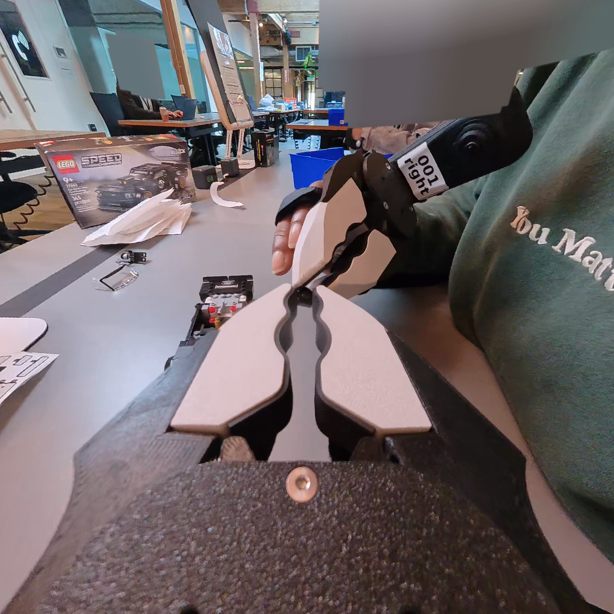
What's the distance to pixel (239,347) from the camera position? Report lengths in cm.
8.7 cm, roughly.
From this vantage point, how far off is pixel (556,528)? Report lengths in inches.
It's 6.4 in away.
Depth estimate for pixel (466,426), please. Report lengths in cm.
6.4 cm, roughly.
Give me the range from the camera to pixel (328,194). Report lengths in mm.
Depth: 157 mm.
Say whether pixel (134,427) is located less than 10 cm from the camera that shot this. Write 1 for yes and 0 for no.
1
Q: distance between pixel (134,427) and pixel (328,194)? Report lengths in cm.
About 14.7 cm apart.
